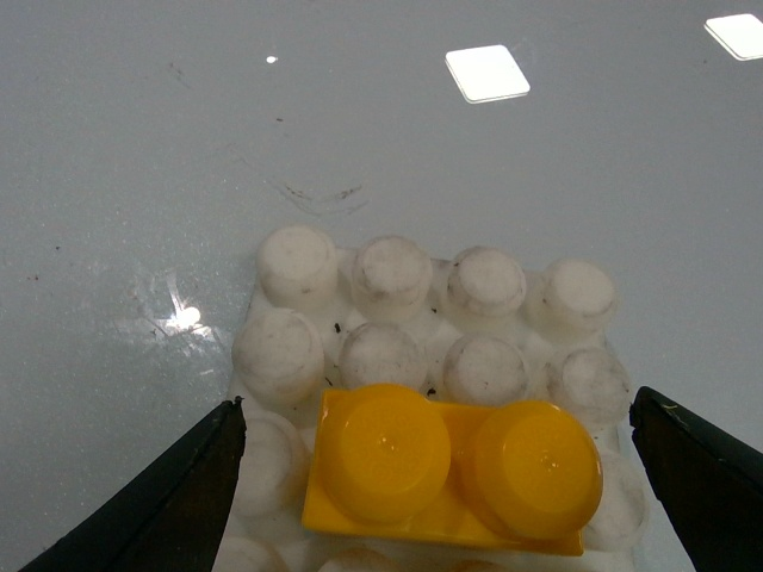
Which way should you move, and how far in each direction, so you point directly at the yellow block at (448, 466) (centimetres)? Answer in a sentence. -> Relative to where the gripper currently aims, the yellow block at (448, 466) lies 0.4 cm to the right and 0.7 cm down.
